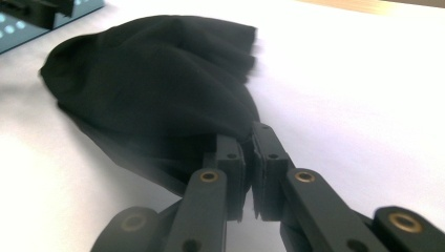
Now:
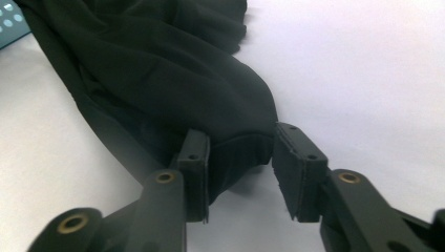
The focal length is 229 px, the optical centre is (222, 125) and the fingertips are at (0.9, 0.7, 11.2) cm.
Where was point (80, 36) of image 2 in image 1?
[94, 63]
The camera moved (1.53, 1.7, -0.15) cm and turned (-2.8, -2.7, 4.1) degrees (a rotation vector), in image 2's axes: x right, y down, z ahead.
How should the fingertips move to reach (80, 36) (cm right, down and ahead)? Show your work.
Same point in image 1: (94, 63)
Lens distortion: small
Corrected for the turn = (94, 63) rotated by (2.8, 2.7, -4.1) degrees = (102, 61)
Parallax in y = 61 - 36 = 25 px
Pixels from centre = 61 - 125 = -64 px
Depth = (focal length × move down - pixels from centre × move ahead) / parallax = (229 × 1.7 - (-64) × (-0.15)) / 25 = (389.3 - 9.6) / 25 = 379.7 / 25 = 15.2 cm
Right of the camera = (x - centre x) × depth / focal length = (80 - 222) × 15.2 / 229 = -9.4 cm
Down from the camera = (y - centre y) × depth / focal length = (36 - 125) × 15.2 / 229 = -5.9 cm
From the fingertips = (right, down, depth) - fingertips = (-9.4, -5.9, 15.2) - (0.9, 0.7, 11.2) = (-10.3, -6.6, 4.0) cm
Would the fingertips close on that exact spot? no
